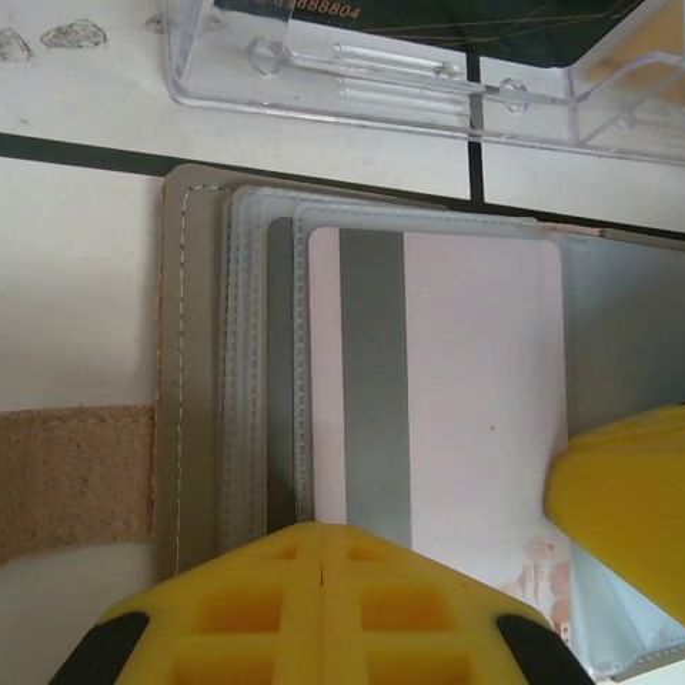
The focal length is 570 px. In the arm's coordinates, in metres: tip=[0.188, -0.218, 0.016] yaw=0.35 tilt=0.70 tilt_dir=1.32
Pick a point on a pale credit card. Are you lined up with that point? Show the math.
Pale credit card: pixel (473, 384)
Where the gripper would land if lowered straight down: (297, 537)
Gap right in the image ≈ 0.031 m
Gap up in the image ≈ 0.028 m
Image right, in the arm's axes = (cos(yaw), sin(yaw)) = (cos(0.35), sin(0.35)) = (0.939, 0.343)
Image up, in the arm's axes = (-sin(yaw), cos(yaw)) = (-0.343, 0.939)
Move = gap right · image right + gap up · image up = 0.031 · (0.939, 0.343) + 0.028 · (-0.343, 0.939) = (0.020, 0.037) m
Target = tip + move = (0.188, -0.218) + (0.020, 0.037) = (0.208, -0.181) m
Length of the move = √(0.020² + 0.037²) = 0.042 m
Lined up (within 0.02 m)? 0.042 ≥ 0.02, so no
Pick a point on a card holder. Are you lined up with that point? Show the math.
Card holder: pixel (658, 328)
Where the gripper would land if lowered straight down: (297, 537)
Gap right in the image ≈ 0.089 m
Gap up in the image ≈ 0.042 m
Image right, in the arm's axes = (cos(yaw), sin(yaw)) = (cos(0.35), sin(0.35)) = (0.939, 0.343)
Image up, in the arm's axes = (-sin(yaw), cos(yaw)) = (-0.343, 0.939)
Move = gap right · image right + gap up · image up = 0.089 · (0.939, 0.343) + 0.042 · (-0.343, 0.939) = (0.069, 0.070) m
Target = tip + move = (0.188, -0.218) + (0.069, 0.070) = (0.257, -0.148) m
Length of the move = √(0.069² + 0.070²) = 0.098 m
Lined up (within 0.02 m)? 0.098 ≥ 0.02, so no
